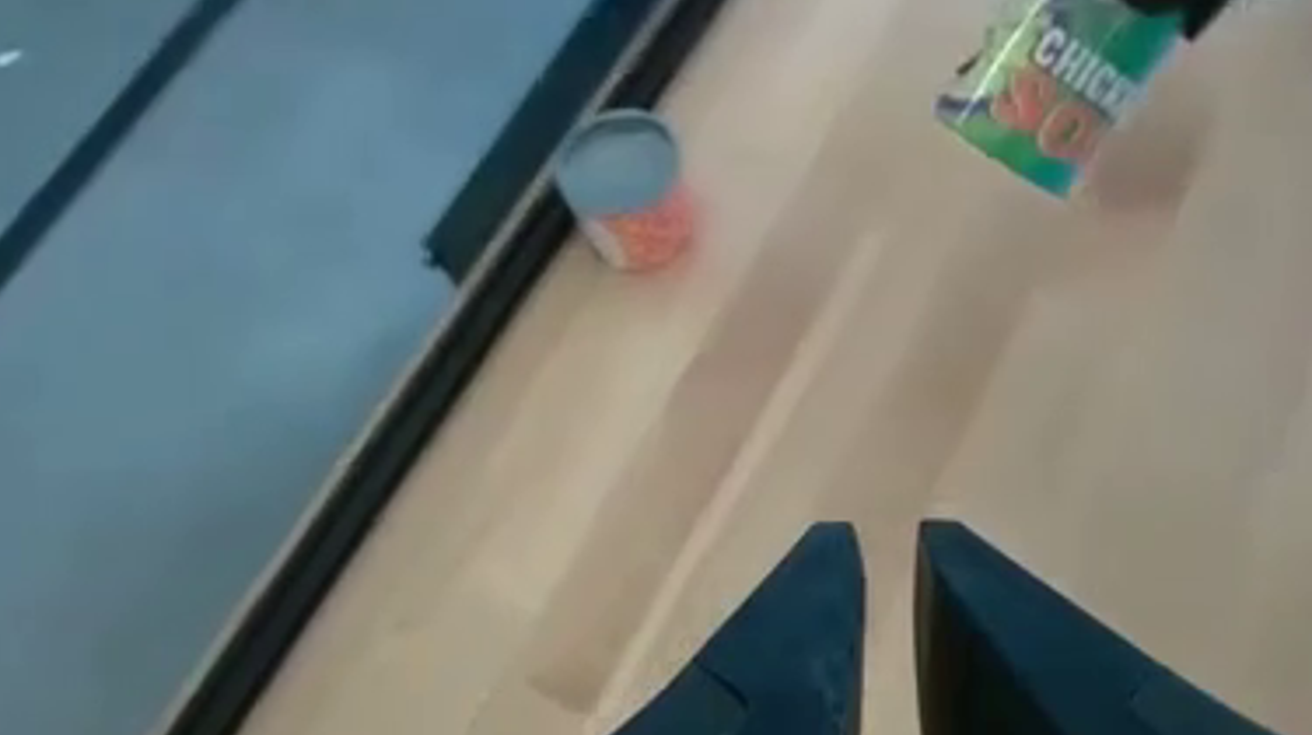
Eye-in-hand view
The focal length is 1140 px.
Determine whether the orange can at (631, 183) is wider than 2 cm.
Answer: Yes
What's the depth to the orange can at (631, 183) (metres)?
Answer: 0.574 m
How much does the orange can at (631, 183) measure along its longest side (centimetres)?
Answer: 8.7 cm
